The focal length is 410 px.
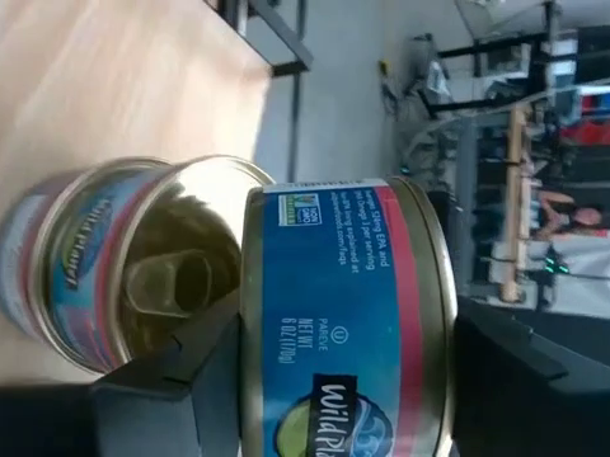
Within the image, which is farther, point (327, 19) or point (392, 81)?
point (392, 81)

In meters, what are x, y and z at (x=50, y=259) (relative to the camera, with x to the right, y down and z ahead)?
(-0.080, 0.010, 0.129)

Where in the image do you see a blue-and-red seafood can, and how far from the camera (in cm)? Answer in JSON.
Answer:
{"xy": [342, 317], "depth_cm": 8.2}

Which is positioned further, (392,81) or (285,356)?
(392,81)

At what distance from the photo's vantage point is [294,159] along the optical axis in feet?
6.90

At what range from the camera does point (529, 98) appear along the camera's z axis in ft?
9.67

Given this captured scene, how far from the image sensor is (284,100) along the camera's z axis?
2028 millimetres

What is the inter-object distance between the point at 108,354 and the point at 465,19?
533.1 cm

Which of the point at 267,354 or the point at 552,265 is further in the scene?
the point at 552,265

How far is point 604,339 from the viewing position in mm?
3793

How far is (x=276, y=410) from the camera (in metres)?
0.08

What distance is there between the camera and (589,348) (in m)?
3.86

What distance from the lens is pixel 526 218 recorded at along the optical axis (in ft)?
9.28

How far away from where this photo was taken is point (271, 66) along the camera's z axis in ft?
0.95

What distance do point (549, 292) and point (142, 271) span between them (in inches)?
142.09

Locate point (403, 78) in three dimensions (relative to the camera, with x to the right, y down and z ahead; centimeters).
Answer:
(79.1, -120.8, 329.8)

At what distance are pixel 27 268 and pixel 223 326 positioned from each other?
0.10 m

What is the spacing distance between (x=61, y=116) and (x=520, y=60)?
412.9 centimetres
